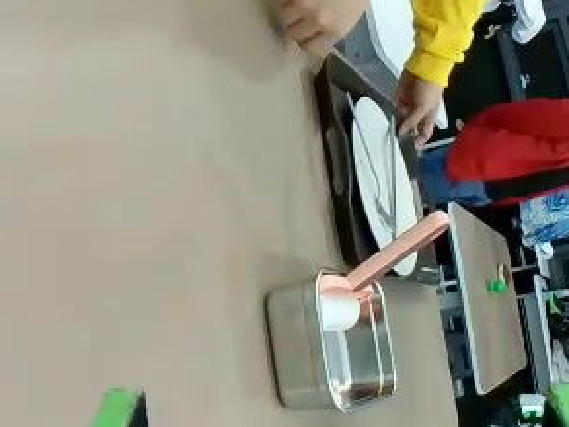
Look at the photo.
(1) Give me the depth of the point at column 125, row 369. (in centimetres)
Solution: about 42.7 centimetres
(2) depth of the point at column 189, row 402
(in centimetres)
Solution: about 48.1 centimetres
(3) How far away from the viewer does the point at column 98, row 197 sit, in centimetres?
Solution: about 43.9 centimetres
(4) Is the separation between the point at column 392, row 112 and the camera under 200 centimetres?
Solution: yes
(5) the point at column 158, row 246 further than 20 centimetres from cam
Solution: yes
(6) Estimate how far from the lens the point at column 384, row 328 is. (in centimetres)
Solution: about 74.2 centimetres
